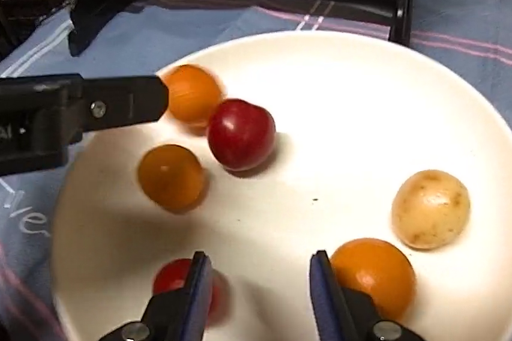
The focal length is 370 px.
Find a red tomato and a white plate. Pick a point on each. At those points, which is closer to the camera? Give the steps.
Red tomato: at (241, 133), depth ≈ 19.3 cm
White plate: at (364, 111), depth ≈ 22.6 cm
Compare the depths: 19.3 < 22.6
Closer to the camera: red tomato
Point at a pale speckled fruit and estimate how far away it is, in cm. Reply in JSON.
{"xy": [431, 203], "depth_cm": 14.8}
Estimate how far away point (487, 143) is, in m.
0.177
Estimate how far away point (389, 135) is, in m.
0.212
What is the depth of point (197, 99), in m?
0.221
